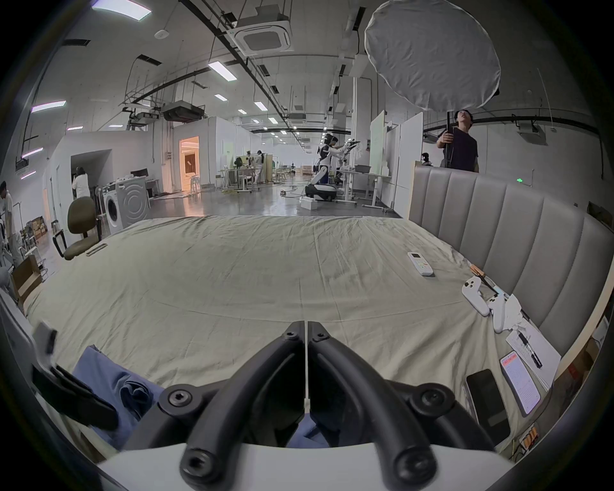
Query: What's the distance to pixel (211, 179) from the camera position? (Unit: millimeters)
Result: ~6101 millimeters
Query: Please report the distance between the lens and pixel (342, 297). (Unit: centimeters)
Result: ~40.3 centimeters
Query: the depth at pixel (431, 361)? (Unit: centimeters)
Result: ~22.8 centimeters
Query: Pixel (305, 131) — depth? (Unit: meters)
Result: ~6.186 meters
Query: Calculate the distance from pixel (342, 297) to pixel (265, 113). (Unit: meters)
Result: ~8.187 meters
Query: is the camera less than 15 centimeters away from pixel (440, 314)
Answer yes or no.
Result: no
